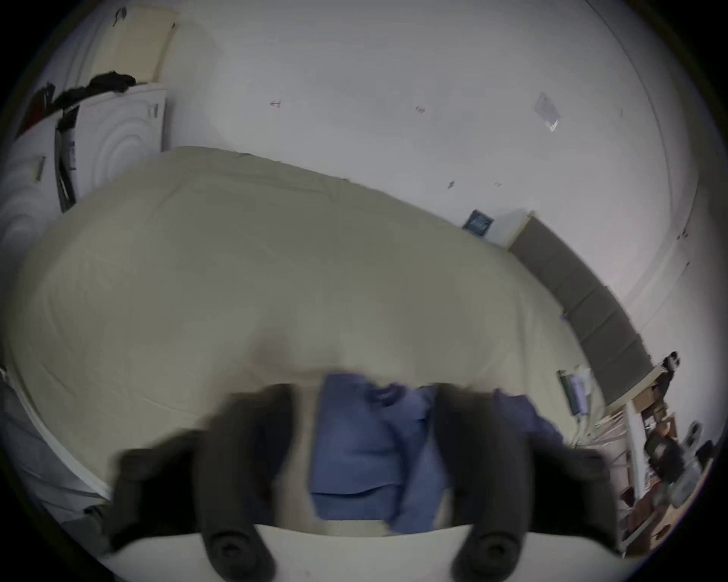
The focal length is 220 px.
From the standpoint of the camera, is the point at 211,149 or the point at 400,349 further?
the point at 211,149

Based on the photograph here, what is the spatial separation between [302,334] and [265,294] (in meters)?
0.092

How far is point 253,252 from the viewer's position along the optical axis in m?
0.373

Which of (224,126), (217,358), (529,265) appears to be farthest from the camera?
(529,265)

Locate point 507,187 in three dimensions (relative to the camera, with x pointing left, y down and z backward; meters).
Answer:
(-0.865, -0.630, -1.016)

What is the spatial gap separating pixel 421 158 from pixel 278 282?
98.5 cm

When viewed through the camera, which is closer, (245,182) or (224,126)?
(245,182)

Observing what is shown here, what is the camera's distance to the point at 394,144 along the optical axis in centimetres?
88.4

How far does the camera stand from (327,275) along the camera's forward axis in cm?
40.4

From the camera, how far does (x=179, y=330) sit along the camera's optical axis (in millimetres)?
219

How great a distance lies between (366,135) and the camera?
85.1 cm

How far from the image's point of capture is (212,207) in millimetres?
422

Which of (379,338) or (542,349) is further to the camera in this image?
(542,349)

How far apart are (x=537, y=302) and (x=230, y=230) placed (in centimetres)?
111.9

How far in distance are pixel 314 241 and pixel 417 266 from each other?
0.274 m

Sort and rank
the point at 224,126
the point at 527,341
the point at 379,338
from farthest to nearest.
the point at 224,126
the point at 527,341
the point at 379,338

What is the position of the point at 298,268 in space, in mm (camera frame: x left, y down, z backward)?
(122, -45, -388)

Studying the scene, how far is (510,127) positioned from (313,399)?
1.447m

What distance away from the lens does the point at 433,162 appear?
94.7cm

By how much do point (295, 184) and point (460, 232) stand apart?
84.4 cm

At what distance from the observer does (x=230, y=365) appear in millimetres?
224

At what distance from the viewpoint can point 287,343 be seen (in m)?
0.277

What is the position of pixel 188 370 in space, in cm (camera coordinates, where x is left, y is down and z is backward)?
(21.5, 9.6, -19.4)
